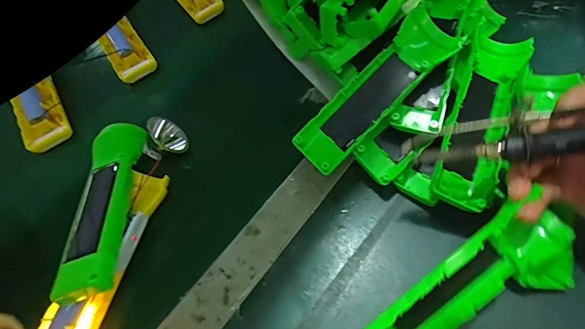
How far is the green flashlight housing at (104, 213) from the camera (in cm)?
32.7
